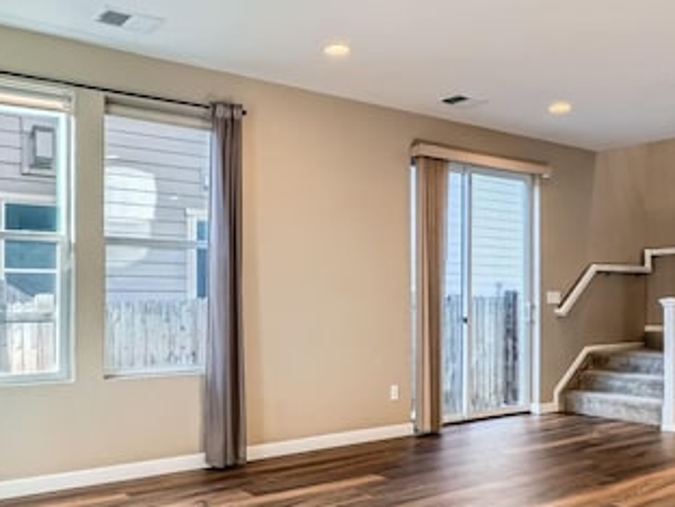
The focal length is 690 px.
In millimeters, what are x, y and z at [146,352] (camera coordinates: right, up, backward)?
(-1293, -665, -4521)

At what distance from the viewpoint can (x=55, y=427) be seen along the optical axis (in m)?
4.00

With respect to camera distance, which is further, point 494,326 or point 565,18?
point 494,326

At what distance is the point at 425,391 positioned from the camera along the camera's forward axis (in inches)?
234

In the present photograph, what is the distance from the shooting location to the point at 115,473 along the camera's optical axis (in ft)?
13.8

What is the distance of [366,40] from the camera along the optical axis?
4408 mm

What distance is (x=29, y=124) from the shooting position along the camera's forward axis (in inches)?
162

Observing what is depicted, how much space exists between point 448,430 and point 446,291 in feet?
4.21

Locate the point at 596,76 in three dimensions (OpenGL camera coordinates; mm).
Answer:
(1807, 1233, -5282)

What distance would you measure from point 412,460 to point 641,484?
1.46 m

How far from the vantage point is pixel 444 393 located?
646 centimetres

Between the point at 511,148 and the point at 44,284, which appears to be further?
the point at 511,148

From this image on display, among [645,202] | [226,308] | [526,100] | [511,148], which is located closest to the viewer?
[226,308]

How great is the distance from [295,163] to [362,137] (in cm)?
74

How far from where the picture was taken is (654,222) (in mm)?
8796

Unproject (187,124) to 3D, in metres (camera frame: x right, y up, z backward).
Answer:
(-1.04, 0.87, -4.73)

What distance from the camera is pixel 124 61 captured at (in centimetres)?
445

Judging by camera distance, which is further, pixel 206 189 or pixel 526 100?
pixel 526 100

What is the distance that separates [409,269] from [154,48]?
2.77 m

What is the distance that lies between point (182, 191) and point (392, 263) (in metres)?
1.96

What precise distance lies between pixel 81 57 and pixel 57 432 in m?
2.31

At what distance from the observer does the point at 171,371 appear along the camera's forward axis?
181 inches

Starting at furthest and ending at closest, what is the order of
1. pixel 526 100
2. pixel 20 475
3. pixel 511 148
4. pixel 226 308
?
pixel 511 148, pixel 526 100, pixel 226 308, pixel 20 475
